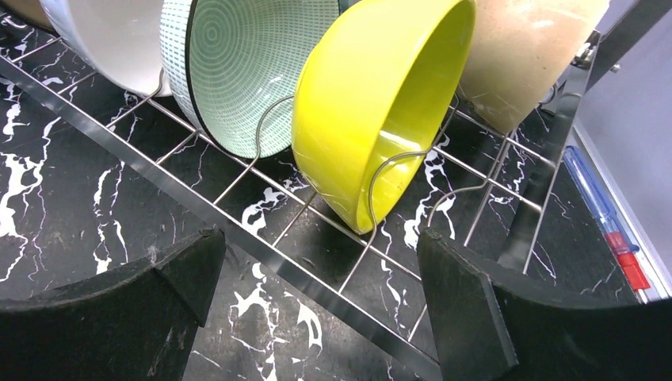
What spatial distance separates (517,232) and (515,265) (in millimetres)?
27

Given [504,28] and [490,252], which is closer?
[504,28]

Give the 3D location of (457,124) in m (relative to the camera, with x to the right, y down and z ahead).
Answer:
(0.100, -0.057, 0.283)

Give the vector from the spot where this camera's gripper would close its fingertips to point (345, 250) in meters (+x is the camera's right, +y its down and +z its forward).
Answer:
(0.014, 0.019, 0.073)

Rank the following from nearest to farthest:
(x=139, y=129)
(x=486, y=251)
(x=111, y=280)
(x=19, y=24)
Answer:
(x=111, y=280)
(x=486, y=251)
(x=139, y=129)
(x=19, y=24)

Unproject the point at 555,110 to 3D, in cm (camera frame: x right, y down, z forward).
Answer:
(18.6, -7.1, 28.9)

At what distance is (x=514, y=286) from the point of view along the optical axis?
0.081 metres

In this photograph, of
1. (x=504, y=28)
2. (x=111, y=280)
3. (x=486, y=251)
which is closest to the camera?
(x=111, y=280)

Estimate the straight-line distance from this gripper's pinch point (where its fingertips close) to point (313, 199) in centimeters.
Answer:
8.9

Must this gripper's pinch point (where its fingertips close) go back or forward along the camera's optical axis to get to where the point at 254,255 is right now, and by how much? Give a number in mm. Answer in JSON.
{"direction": "forward", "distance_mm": 66}

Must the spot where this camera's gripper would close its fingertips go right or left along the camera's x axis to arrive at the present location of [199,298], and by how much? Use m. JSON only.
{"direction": "left", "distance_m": 0.041}

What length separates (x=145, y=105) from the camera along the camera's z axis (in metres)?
0.263

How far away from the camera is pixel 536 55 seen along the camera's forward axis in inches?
7.21

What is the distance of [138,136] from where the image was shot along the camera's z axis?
24.9cm

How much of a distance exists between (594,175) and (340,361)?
250mm

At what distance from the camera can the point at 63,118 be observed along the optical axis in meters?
0.250

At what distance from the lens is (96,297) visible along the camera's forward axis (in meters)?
0.072

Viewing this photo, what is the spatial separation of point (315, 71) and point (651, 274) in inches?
10.67

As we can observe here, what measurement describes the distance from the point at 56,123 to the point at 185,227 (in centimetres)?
13.2

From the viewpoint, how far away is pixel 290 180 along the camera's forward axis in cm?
24.4

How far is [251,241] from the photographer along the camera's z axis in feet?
0.718

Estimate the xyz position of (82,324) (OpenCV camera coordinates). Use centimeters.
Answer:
(-4.9, 2.5, 6.5)

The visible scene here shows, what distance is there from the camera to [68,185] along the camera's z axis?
22.6 centimetres

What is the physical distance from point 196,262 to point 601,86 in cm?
37.6

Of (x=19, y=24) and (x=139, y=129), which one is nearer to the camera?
(x=139, y=129)

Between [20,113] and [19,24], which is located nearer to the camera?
[20,113]

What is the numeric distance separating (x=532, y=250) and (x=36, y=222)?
12.74 inches
